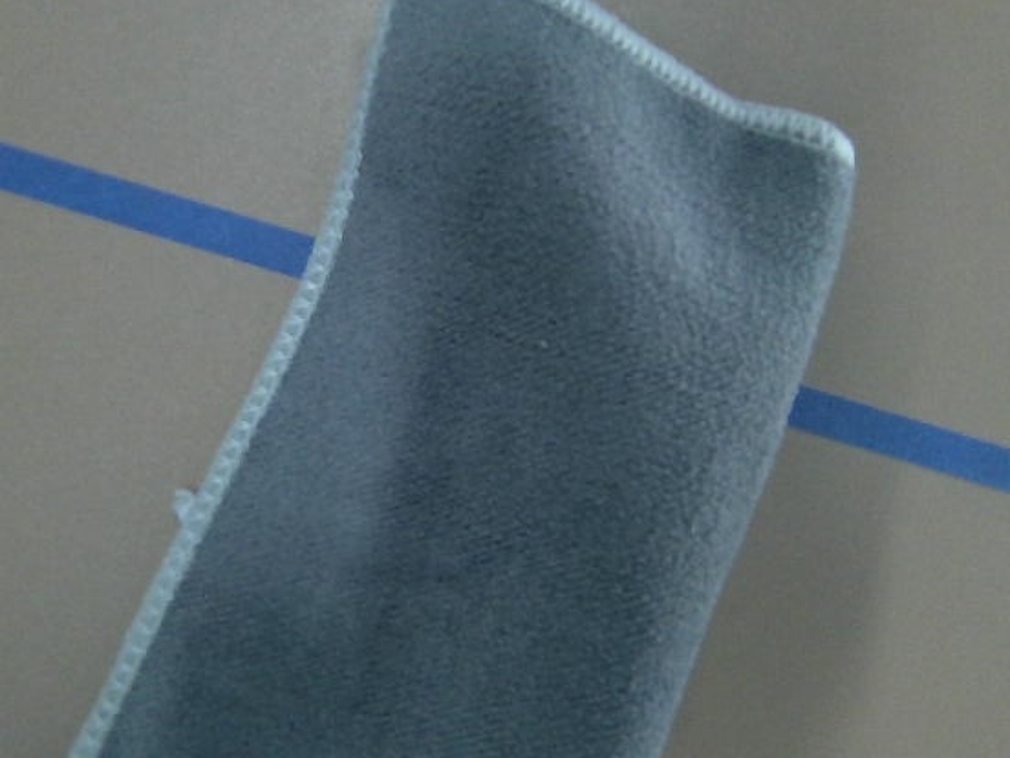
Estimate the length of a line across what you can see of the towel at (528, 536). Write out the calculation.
Actual span ≈ 10.6 cm
Edges: (240, 411), (710, 616)
Apparent span = √((710 - 240)² + (616 - 411)²) = 513 px
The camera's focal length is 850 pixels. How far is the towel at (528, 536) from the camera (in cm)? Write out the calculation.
Distance from the camera = focal length · actual span / apparent span = 850 · 10.6 / 513 = 17.6 cm
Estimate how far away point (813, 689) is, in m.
0.186
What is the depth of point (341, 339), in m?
0.182
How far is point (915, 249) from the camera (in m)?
0.196
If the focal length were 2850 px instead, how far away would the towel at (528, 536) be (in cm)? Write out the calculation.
Distance from the camera = focal length · actual span / apparent span = 2850 · 10.6 / 513 = 58.9 cm
